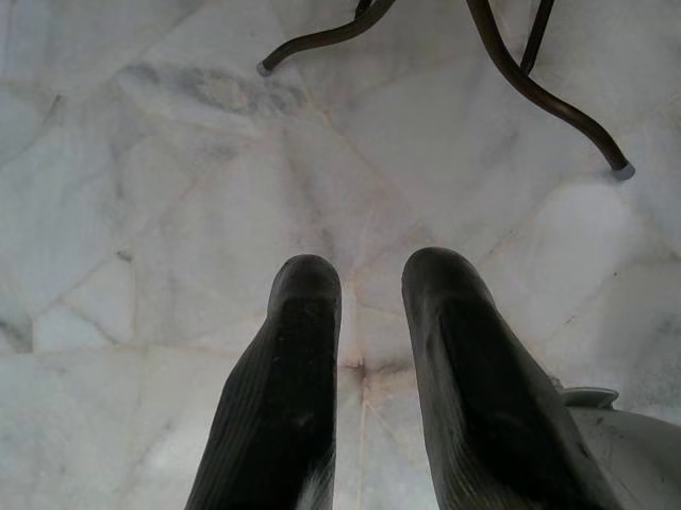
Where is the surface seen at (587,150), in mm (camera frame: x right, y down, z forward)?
(396, -163, 688)

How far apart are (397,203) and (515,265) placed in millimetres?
209

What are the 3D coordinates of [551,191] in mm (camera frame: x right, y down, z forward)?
(334, -95, 681)

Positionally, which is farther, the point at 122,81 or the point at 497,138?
the point at 122,81

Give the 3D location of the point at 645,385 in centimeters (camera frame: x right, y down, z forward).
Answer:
(43.0, 19.0, 60.2)

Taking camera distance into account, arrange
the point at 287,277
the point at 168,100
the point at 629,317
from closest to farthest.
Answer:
the point at 287,277 < the point at 629,317 < the point at 168,100

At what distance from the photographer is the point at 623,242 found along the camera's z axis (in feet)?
2.130

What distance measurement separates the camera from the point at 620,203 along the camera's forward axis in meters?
0.662

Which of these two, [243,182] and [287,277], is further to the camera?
[243,182]

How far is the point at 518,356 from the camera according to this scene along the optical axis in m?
0.064

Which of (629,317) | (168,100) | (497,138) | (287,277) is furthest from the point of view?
(168,100)

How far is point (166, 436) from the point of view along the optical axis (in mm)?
688

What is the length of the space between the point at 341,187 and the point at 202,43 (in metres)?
0.431

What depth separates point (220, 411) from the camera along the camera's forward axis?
2.75 inches

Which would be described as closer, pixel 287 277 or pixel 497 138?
pixel 287 277

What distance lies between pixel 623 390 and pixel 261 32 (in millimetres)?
871

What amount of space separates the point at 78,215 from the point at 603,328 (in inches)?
36.34

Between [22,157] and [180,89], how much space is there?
352 mm

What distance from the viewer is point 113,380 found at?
28.45 inches

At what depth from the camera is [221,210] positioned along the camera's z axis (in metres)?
0.759

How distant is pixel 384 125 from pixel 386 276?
268 millimetres

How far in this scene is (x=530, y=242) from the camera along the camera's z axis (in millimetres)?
668

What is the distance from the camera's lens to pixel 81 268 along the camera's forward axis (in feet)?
2.575
